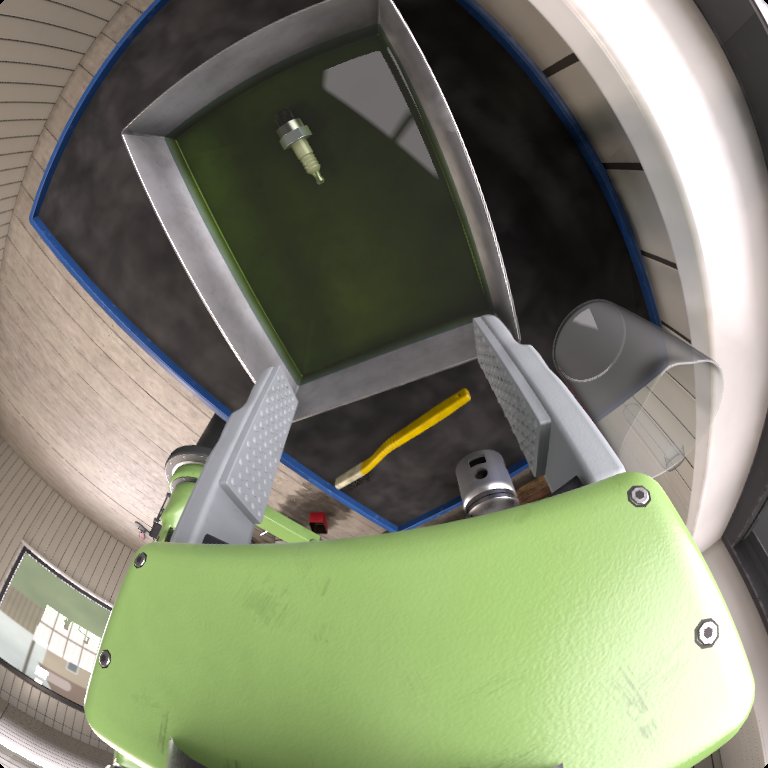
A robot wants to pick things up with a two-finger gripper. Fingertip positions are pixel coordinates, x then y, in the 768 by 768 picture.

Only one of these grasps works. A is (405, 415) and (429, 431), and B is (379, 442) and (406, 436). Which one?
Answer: A

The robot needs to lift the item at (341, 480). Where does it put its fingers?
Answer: [[382, 432], [402, 446]]

